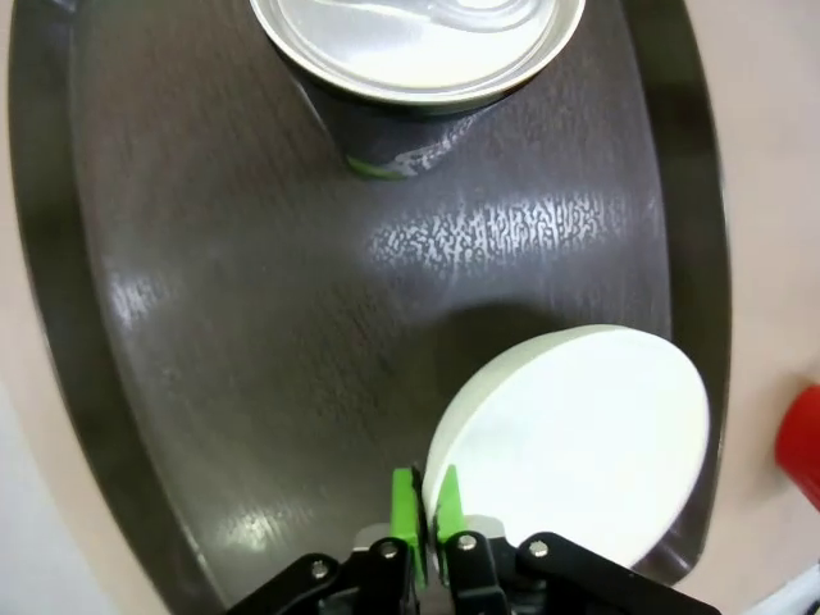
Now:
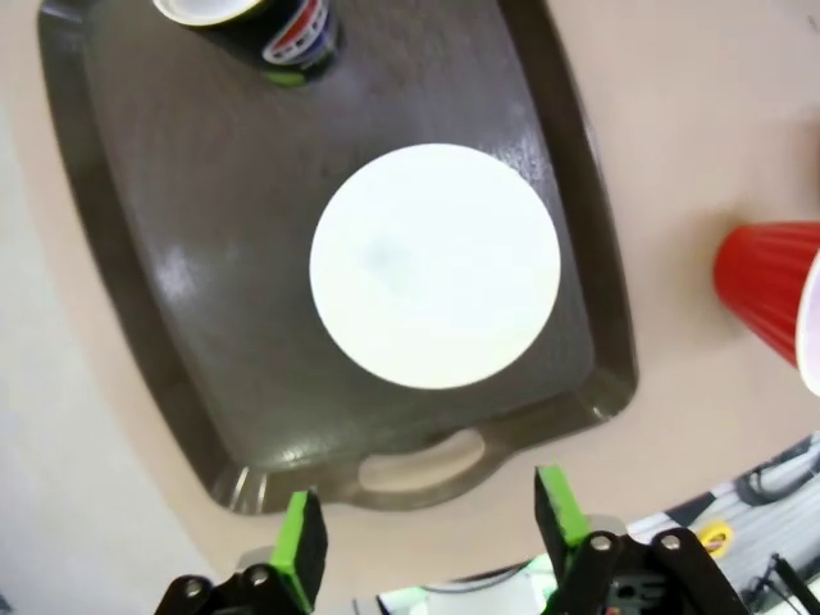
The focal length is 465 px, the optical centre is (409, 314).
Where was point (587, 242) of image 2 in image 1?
hidden
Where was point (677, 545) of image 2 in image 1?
on the gripper
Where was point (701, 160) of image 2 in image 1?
[793, 322]
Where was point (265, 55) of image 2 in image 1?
[402, 153]
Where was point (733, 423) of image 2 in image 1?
[754, 565]
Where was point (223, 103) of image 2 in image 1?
[268, 179]
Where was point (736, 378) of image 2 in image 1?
[767, 527]
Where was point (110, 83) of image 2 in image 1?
[100, 111]
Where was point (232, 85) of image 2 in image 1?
[286, 155]
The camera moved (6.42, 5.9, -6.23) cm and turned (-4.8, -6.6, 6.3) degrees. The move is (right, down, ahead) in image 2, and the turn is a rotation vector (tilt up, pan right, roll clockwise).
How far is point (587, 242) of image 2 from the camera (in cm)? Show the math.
Same point in image 1: hidden, so can't triangulate
Depth ≈ 24.7 cm
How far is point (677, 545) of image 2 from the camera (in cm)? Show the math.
Same point in image 1: it moves with the camera, so can't triangulate
Depth ≈ 8.4 cm
